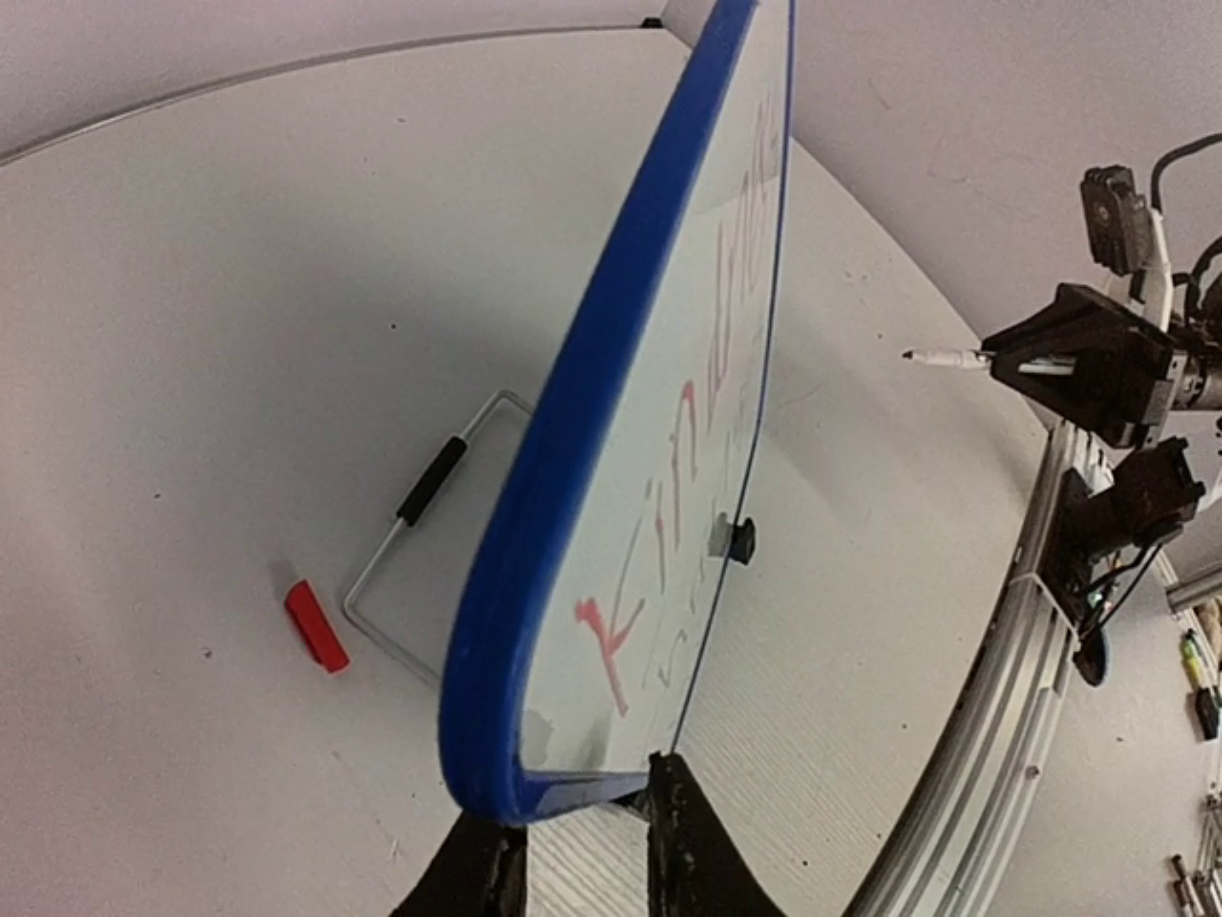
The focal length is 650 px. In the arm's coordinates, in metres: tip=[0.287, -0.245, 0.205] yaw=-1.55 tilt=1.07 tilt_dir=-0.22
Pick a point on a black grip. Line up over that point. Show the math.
Black grip: pixel (443, 463)
Where the gripper would land: (414, 794)
Gap right in the image ≈ -0.004 m
Gap up in the image ≈ 0.161 m
Image right, in the arm's axes = (cos(yaw), sin(yaw)) = (cos(-1.55), sin(-1.55)) = (0.021, -1.000)
Image up, in the arm's axes = (-sin(yaw), cos(yaw)) = (1.000, 0.021)
Move = gap right × image right + gap up × image up = -0.004 × (0.021, -1.000) + 0.161 × (1.000, 0.021) = (0.161, 0.007) m
Goal = tip + move = (0.287, -0.245) + (0.161, 0.007) = (0.448, -0.238) m
Distance to move = √(0.161² + 0.007²) = 0.161 m
Lined up before the move (within 0.02 m)? 0.161 ≥ 0.02, so no
